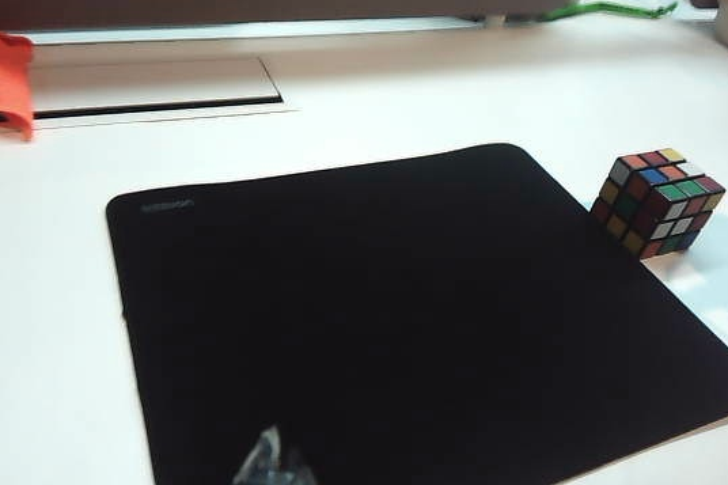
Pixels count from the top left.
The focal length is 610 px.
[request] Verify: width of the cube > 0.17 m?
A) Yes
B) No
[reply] B) No
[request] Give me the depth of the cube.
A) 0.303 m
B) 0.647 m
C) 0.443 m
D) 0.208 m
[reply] C) 0.443 m
